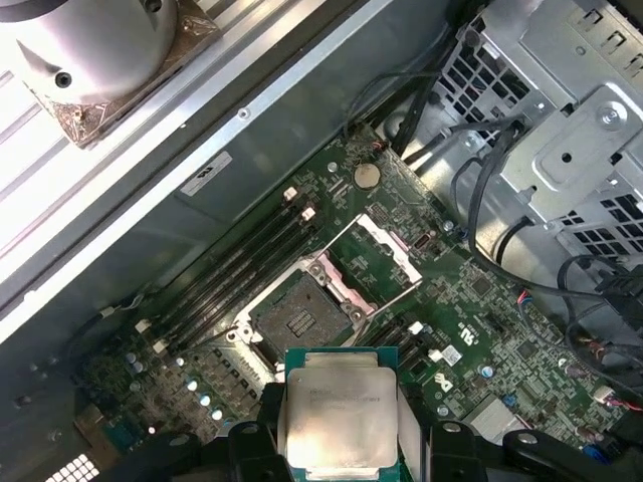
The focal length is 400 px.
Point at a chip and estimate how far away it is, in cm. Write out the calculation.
Pixel: (304, 320)
Endpoints: (276, 350), (329, 298)
Size in pixels = sqrt((329 - 276)^2 + (350 - 298)^2) = 74 px
Real size: about 5.6 cm
Depth = focal length * real size / size in pixels = 400 * 5.6 / 74 = 30.3 cm
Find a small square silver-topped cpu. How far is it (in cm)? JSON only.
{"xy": [343, 407], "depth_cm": 15.3}
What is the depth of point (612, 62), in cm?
23.2
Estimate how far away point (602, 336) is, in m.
0.296
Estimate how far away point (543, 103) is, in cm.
23.9
